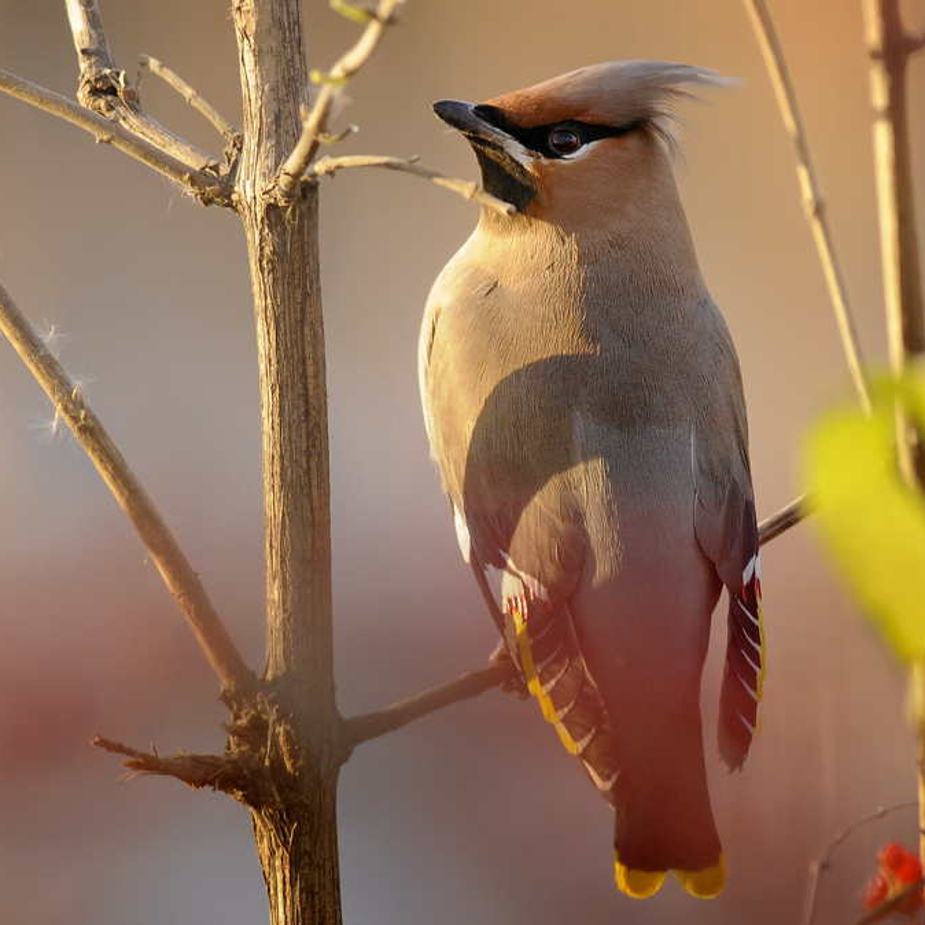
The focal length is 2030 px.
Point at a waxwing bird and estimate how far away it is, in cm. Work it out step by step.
Pixel: (604, 449)
Endpoints: (548, 83), (660, 881)
Size in pixels = sqrt((660 - 548)**2 + (881 - 83)**2) = 806 px
True size ~ 17.5 cm
Depth = focal length * true size / size in pixels = 2030 * 17.5 / 806 = 44.1 cm
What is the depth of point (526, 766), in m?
0.582
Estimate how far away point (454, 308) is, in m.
0.469
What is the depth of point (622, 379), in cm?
44.0
